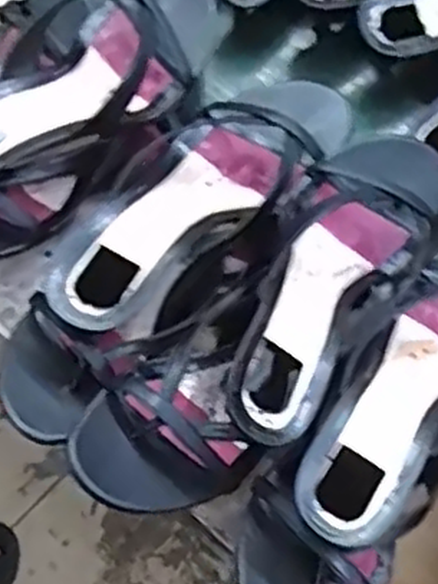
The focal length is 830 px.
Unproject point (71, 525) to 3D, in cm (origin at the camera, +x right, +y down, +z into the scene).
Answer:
(-23.5, 37.2, 130.5)

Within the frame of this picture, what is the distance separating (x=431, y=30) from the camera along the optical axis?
67.2 cm

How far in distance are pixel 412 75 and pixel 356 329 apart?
0.327m

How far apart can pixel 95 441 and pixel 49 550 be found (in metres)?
0.918

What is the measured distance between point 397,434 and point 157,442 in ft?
0.455

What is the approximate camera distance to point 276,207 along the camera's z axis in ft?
1.752

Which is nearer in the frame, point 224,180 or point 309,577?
point 309,577

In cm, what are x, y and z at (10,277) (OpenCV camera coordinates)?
(-15.7, -1.0, 63.3)

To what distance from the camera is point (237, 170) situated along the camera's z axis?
56.8 cm

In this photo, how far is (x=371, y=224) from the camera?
559mm

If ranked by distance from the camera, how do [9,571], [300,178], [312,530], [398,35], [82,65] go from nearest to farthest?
[312,530] → [300,178] → [82,65] → [398,35] → [9,571]

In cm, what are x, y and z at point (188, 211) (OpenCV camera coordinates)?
(-1.9, -5.1, 53.6)

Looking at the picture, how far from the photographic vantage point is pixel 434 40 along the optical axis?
667 millimetres

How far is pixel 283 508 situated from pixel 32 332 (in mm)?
190

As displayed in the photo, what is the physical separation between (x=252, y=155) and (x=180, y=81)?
0.077 m

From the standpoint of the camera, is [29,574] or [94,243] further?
[29,574]

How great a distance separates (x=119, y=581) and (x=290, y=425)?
914mm

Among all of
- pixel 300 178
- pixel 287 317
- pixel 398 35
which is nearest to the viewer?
pixel 287 317

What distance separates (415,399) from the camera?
480 mm

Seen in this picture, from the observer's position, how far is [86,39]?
0.607m

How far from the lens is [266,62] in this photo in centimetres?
73.8

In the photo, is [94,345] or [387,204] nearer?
[94,345]

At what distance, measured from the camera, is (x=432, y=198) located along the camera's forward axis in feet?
1.891
